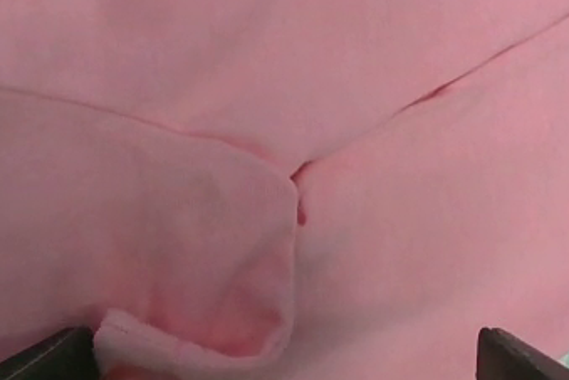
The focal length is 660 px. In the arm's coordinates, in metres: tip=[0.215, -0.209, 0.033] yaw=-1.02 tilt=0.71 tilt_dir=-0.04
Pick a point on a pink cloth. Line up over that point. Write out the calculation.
Pink cloth: pixel (67, 46)
Going straight down, the gripper lands at: (247, 306)
Error right in the picture: about -0.038 m
Error up in the picture: about 0.064 m
Picture right, in the arm's axes = (cos(yaw), sin(yaw)) = (cos(-1.02), sin(-1.02)) = (0.523, -0.852)
Picture up, in the arm's axes = (-sin(yaw), cos(yaw)) = (0.852, 0.523)
Move = error right * picture right + error up * picture up = -0.038 * (0.523, -0.852) + 0.064 * (0.852, 0.523) = (0.035, 0.066) m
New position = tip + move = (0.215, -0.209) + (0.035, 0.066) = (0.250, -0.143) m
Length of the move = sqrt(0.035^2 + 0.066^2) = 0.075 m
Lined up already (within 0.02 m)? 0.075 >= 0.02, so no
